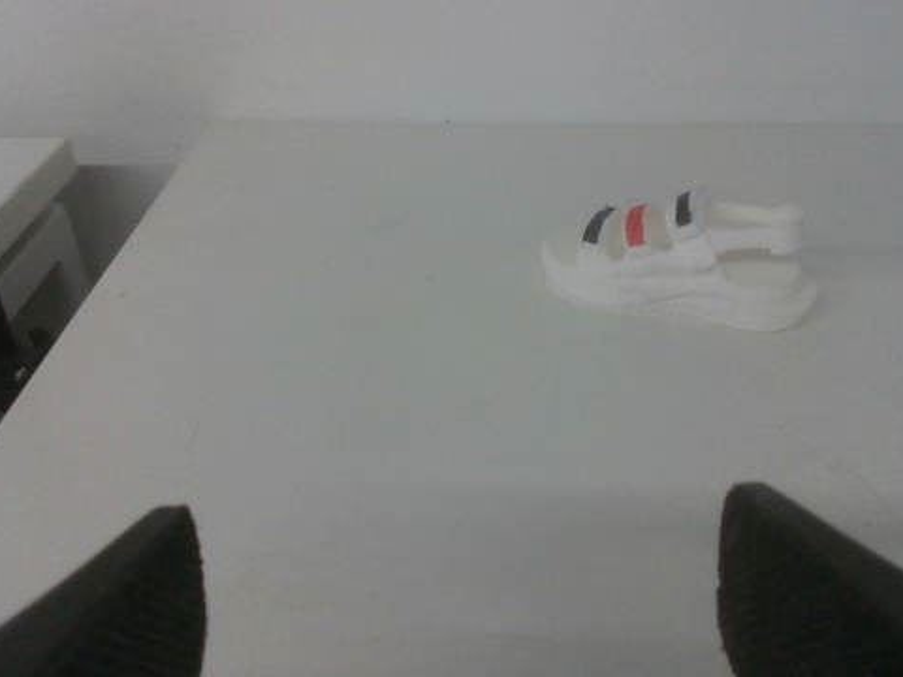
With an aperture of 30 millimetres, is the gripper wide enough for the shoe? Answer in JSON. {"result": false}
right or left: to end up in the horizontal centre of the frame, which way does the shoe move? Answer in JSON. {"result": "left"}
